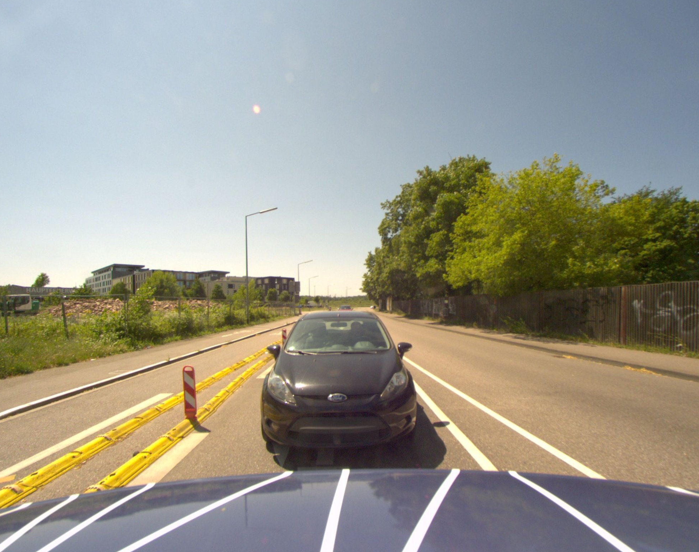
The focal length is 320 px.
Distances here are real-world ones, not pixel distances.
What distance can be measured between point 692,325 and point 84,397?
48.5 feet

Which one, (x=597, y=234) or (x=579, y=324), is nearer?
(x=579, y=324)

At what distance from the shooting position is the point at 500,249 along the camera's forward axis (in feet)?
49.4

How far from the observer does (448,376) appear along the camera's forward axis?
7.41 m

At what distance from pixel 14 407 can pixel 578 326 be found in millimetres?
16523

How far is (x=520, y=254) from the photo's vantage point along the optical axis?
15480mm

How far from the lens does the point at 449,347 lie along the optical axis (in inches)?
510

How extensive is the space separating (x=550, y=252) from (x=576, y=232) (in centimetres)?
162

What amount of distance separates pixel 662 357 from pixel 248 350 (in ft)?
43.4

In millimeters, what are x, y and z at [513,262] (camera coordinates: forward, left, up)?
(14767, -7365, 562)

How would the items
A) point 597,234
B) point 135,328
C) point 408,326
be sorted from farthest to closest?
point 408,326, point 597,234, point 135,328

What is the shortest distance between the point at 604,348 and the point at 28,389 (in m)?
16.0

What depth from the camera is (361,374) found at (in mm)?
3395

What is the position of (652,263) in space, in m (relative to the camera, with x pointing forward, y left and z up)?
(47.14, -43.17, 1.56)

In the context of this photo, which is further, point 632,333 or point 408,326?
point 408,326

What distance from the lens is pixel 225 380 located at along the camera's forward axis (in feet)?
23.3

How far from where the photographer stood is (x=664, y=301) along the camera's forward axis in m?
9.68

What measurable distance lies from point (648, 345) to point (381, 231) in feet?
92.9

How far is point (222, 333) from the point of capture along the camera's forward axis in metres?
18.8

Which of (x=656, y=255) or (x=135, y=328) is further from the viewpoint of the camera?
(x=656, y=255)

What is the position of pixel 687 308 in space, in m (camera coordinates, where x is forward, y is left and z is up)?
(9.04, -9.35, -0.95)

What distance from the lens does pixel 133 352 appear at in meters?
10.9

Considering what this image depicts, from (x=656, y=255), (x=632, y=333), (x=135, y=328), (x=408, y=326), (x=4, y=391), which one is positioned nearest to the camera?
(x=4, y=391)
